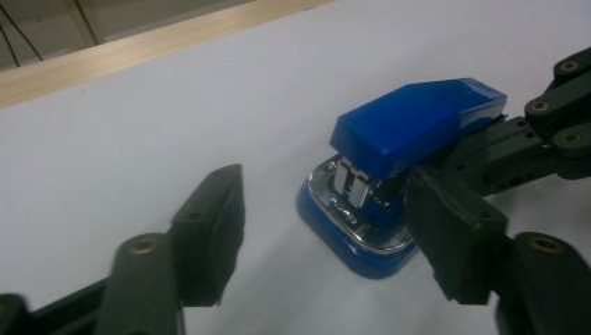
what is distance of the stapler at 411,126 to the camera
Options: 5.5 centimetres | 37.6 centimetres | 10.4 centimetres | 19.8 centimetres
10.4 centimetres
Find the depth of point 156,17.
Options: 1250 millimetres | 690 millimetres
1250 millimetres
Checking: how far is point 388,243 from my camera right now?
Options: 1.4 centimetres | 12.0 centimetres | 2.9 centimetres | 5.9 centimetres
12.0 centimetres
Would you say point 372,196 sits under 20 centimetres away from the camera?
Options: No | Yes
Yes
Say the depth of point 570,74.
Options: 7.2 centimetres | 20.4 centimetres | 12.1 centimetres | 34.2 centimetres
12.1 centimetres
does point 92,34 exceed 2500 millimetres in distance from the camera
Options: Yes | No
No
